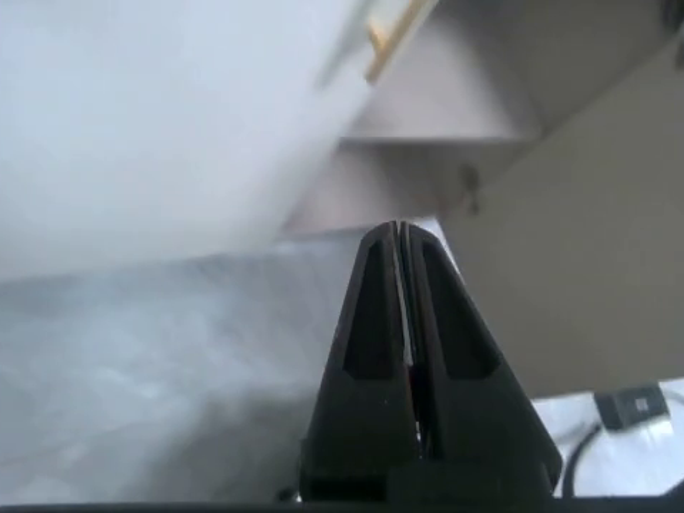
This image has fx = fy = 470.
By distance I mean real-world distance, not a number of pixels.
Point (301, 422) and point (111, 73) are 25.2 inches apart.
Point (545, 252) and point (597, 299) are 4.3 inches apart.
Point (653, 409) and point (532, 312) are 22.9 inches apart.
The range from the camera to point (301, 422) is 31.6 inches.
